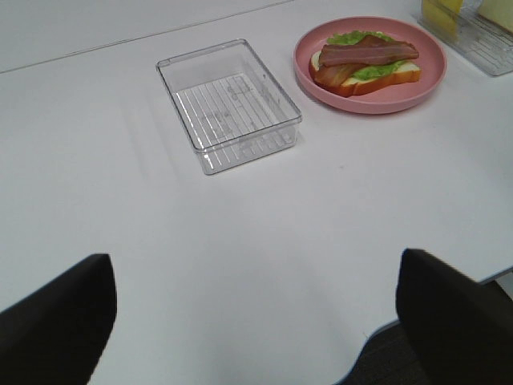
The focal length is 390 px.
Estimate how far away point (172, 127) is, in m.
0.53
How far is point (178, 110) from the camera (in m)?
0.49
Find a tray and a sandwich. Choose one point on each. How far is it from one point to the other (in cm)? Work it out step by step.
Tray: pixel (228, 105), depth ≈ 55.3 cm
Sandwich: pixel (365, 60), depth ≈ 54.7 cm
Difference in the image plane ≈ 19.7 cm
Depth difference = 55.3 - 54.7 = 0.6 cm
Total distance = sqrt(difference in the image plane^2 + depth difference^2) = sqrt(19.7^2 + 0.6^2) = 19.7 cm
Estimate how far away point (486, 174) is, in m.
0.45
